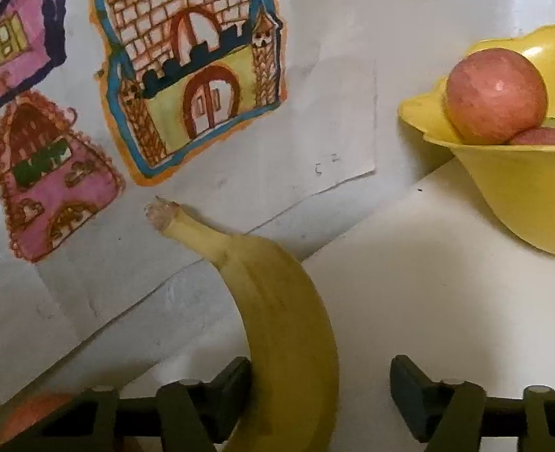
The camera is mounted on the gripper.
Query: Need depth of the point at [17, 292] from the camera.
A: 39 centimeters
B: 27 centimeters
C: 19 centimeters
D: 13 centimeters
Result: D
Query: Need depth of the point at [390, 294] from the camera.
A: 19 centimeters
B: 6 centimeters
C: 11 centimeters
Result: A
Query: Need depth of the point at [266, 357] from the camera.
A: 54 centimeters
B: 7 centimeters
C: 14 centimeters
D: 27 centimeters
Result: C
